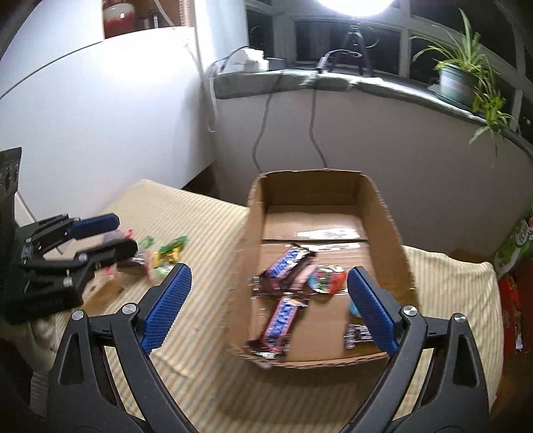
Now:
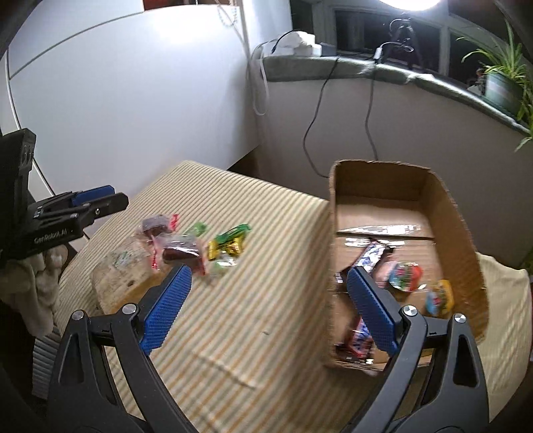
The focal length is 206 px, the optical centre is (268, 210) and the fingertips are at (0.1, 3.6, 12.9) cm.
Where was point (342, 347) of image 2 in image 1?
[257, 343]
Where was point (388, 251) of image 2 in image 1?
[310, 255]
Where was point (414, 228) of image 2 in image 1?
[345, 232]
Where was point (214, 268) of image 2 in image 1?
[157, 275]
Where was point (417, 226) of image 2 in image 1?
[348, 230]
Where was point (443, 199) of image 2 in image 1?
[373, 200]
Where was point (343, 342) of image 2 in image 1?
[257, 338]
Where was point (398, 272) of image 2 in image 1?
[317, 275]
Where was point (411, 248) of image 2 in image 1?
[338, 251]
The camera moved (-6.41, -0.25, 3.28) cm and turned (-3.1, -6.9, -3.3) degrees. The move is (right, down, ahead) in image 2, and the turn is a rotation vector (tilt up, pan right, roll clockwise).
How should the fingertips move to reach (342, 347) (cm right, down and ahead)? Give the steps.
Match in image 1: (257, 343)
Lens distortion: too large to triangulate
Estimated depth ≈ 14.6 cm
Right of the camera ≈ 6.7 cm
Down from the camera ≈ 12.4 cm
From the fingertips = (right, down, depth) - fingertips = (6.7, 12.4, 14.6) - (0.1, 3.6, 12.9) = (6.6, 8.8, 1.7) cm
Between the fingers? no
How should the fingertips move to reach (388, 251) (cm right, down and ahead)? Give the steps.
Match in image 1: (310, 255)
Lens distortion: too large to triangulate
Estimated depth ≈ 20.7 cm
Right of the camera ≈ 14.1 cm
Down from the camera ≈ 4.8 cm
From the fingertips = (right, down, depth) - fingertips = (14.1, 4.8, 20.7) - (0.1, 3.6, 12.9) = (14.0, 1.2, 7.8) cm
Between the fingers? no
